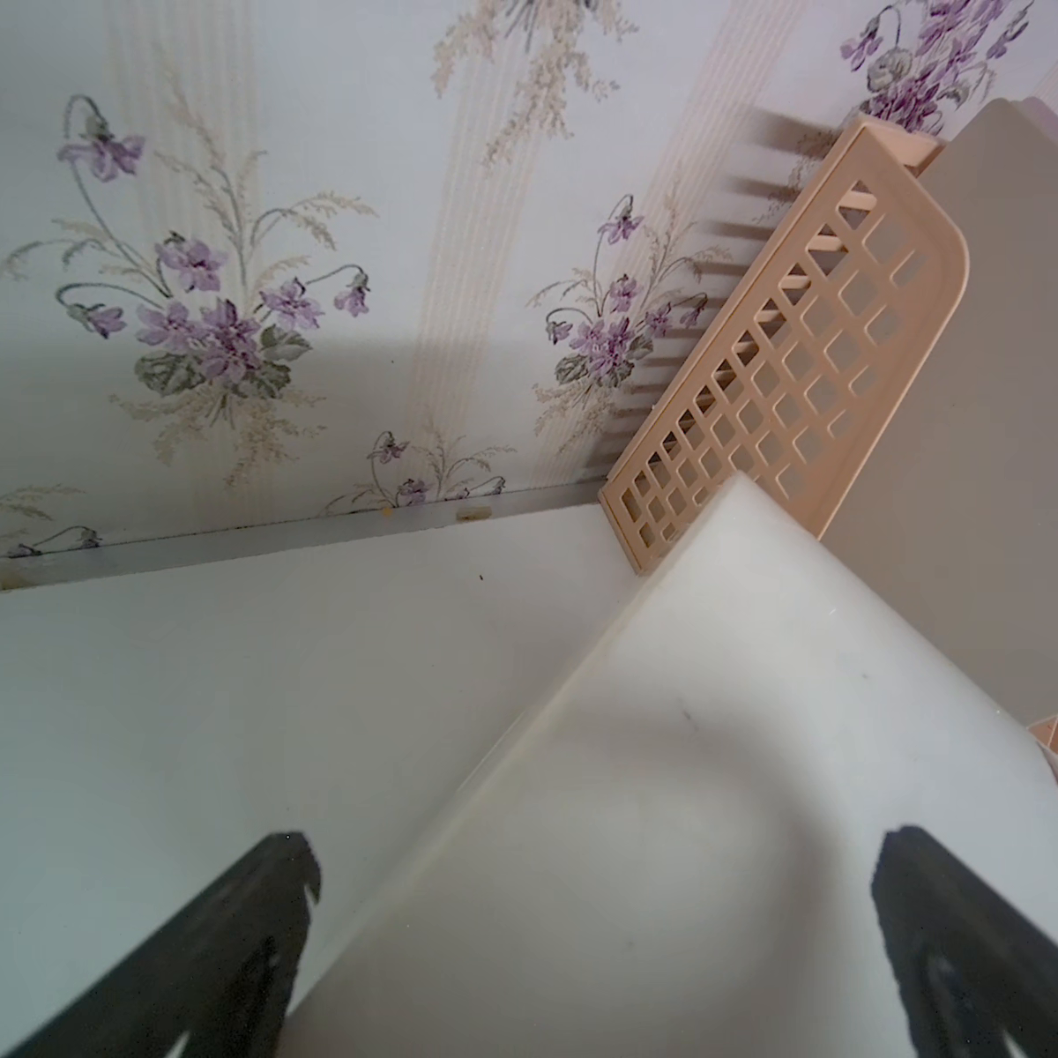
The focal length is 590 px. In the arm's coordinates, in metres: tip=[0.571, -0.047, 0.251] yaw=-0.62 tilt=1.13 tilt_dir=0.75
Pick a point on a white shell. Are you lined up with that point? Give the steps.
White shell: at (725, 779)
Where the gripper would land, going straight down: (593, 860)
Error right in the picture ≈ 0.027 m
Error up in the picture ≈ 0.013 m
Picture right, in the arm's axes = (cos(yaw), sin(yaw)) = (cos(-0.62), sin(-0.62)) = (0.814, -0.581)
Picture up, in the arm's axes = (-sin(yaw), cos(yaw)) = (0.581, 0.814)
Move = error right × picture right + error up × picture up = 0.027 × (0.814, -0.581) + 0.013 × (0.581, 0.814) = (0.030, -0.005) m
New position = tip + move = (0.571, -0.047) + (0.030, -0.005) = (0.601, -0.052) m
Length of the move = √(0.030² + (-0.005)²) = 0.030 m
Lined up (within 0.02 m)? 0.030 ≥ 0.02, so no
